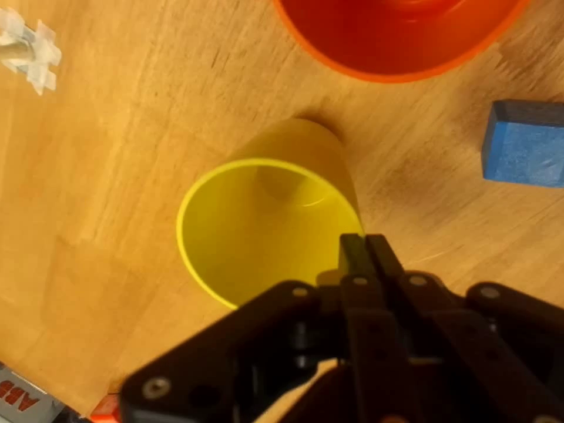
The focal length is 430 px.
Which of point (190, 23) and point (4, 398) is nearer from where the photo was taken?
point (190, 23)

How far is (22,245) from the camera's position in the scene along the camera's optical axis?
1.275 ft

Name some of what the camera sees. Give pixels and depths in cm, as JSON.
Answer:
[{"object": "small blue block", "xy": [535, 147], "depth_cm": 18.2}, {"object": "yellow cup", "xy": [259, 224], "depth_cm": 22.5}]

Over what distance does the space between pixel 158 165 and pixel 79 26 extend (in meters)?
0.093

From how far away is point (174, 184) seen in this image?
295 millimetres

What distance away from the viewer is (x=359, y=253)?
0.150m

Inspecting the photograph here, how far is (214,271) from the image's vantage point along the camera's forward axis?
193mm

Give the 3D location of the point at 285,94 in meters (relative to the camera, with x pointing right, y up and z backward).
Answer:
(0.002, 0.064, -0.237)

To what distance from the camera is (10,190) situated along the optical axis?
1.162ft

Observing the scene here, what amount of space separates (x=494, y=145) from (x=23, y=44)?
0.279m

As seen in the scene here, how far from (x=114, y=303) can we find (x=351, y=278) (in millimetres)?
318

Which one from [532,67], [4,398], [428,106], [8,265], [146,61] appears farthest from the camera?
[4,398]

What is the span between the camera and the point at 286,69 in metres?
0.229

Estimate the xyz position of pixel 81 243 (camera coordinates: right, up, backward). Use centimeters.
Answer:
(-16.7, -2.7, -36.0)

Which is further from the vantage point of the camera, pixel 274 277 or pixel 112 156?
pixel 112 156

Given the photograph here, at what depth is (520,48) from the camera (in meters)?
0.191

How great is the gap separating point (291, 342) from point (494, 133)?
130mm

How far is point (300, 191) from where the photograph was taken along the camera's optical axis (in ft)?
0.803
